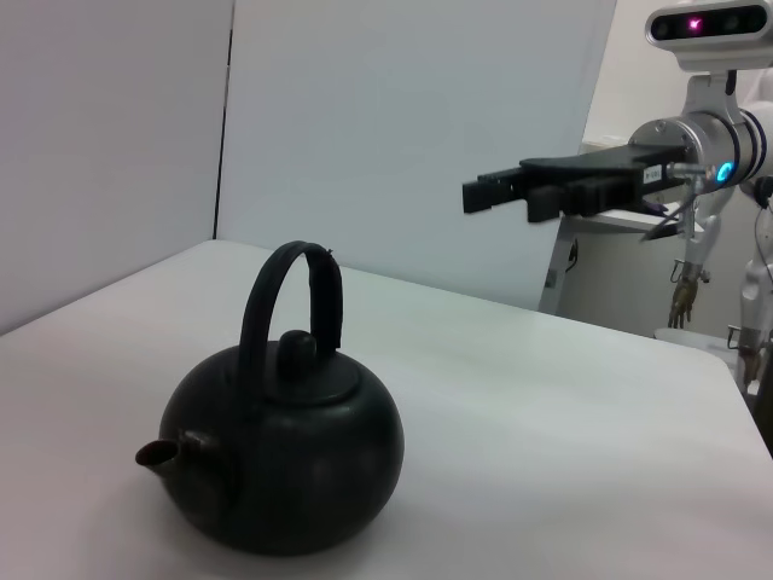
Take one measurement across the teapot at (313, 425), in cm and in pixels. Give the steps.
Real size: about 12.2 cm
Endpoints: (213, 355), (395, 483)
Apparent size = sqrt((395 - 213)^2 + (483 - 355)^2) = 223 px
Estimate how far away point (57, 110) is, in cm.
58.4
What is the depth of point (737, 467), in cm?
55.8
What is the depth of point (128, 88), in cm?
66.8
